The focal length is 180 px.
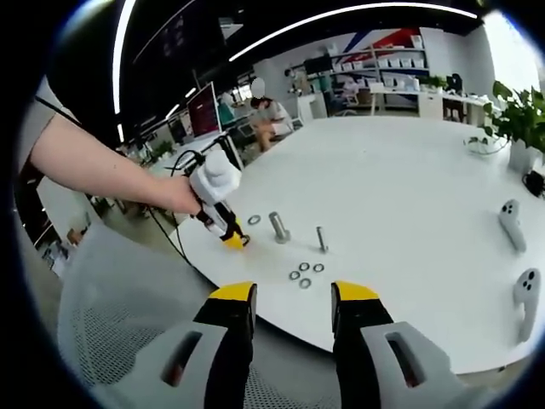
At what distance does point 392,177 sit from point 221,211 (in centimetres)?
43.2

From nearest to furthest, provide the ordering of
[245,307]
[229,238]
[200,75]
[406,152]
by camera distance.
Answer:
[245,307] < [229,238] < [406,152] < [200,75]

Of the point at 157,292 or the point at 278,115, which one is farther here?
the point at 278,115

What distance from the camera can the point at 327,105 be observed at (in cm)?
386.0

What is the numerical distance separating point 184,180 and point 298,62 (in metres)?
6.007

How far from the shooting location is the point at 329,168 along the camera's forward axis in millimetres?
559

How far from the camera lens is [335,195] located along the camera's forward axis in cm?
43.8

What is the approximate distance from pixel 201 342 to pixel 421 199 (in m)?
0.447

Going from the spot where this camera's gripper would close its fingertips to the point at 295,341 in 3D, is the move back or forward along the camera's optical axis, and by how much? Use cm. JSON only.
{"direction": "forward", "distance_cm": 7.7}

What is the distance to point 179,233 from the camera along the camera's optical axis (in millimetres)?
522

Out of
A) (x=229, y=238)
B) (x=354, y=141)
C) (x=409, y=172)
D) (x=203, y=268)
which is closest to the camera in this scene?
(x=229, y=238)

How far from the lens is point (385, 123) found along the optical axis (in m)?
0.786

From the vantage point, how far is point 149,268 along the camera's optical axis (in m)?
0.273

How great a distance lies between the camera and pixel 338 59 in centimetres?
400.3

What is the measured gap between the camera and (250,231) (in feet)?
1.396

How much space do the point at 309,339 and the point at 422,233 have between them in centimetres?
26.9

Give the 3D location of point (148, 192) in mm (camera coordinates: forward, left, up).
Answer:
(216, 210, 18)

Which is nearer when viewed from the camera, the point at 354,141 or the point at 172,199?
the point at 172,199

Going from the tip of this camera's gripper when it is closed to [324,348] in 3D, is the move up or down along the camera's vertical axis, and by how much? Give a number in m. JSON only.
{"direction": "down", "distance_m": 0.136}

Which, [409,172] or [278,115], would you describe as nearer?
[409,172]

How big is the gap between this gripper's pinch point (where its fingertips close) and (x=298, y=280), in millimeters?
173

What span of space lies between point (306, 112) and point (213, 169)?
12.445 feet

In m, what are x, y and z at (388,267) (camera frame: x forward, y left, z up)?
(0.247, -0.166, -0.101)

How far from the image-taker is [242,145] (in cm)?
362.3

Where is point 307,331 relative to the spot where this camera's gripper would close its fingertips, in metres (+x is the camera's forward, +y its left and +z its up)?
(0.080, -0.019, -0.124)

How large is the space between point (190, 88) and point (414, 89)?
544.7cm

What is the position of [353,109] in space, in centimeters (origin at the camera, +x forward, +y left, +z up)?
(401.4, -176.7, 248.9)
